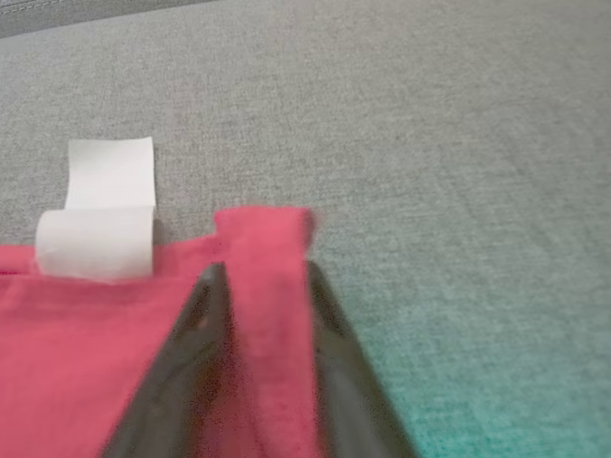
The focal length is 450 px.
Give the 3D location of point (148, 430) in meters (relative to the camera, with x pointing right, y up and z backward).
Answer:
(-0.023, -0.030, -0.062)

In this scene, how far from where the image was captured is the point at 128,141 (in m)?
0.14

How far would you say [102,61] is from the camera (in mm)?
177

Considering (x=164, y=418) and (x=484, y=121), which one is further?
(x=484, y=121)

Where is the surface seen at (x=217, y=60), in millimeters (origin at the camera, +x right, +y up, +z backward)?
(-35, 66, -173)

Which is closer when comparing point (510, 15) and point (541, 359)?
point (541, 359)

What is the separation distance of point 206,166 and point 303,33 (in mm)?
88

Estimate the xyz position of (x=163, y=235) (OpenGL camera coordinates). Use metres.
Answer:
(-0.037, -0.002, -0.114)

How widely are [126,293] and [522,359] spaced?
8.8 centimetres

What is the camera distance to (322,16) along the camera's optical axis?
0.20 m

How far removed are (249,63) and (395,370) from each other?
0.413ft

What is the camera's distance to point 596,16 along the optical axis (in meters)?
0.19

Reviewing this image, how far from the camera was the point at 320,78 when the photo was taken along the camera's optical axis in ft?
0.53

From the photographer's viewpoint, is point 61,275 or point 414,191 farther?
point 414,191

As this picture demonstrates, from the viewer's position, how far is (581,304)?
0.10 metres

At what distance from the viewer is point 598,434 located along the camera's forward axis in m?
0.09

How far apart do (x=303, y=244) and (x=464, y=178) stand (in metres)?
0.05

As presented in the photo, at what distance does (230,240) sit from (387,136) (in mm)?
62

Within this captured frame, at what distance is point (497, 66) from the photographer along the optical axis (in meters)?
0.17

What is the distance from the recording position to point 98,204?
12.1 cm

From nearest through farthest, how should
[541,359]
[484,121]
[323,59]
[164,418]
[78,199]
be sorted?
[164,418]
[541,359]
[78,199]
[484,121]
[323,59]

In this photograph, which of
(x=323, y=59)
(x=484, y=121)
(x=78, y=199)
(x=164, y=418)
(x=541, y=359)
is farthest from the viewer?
(x=323, y=59)
